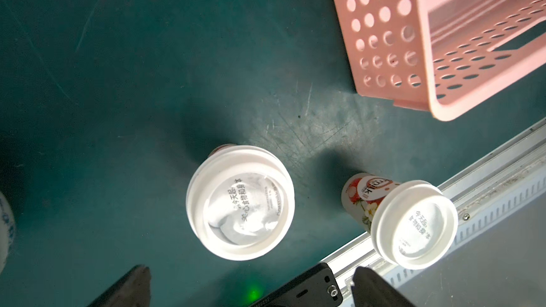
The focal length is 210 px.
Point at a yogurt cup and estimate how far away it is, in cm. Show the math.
Pixel: (405, 213)
Endpoints: (372, 240), (429, 183)
Size in the image = √((429 − 372)² + (240 − 183)²) = 81 px
Real size ≈ 6.3 cm
Depth = focal length × real size / size in the image = 210 × 6.3 / 81 = 16.3 cm
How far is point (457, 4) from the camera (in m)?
0.21
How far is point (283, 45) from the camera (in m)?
0.18
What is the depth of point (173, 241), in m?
0.21
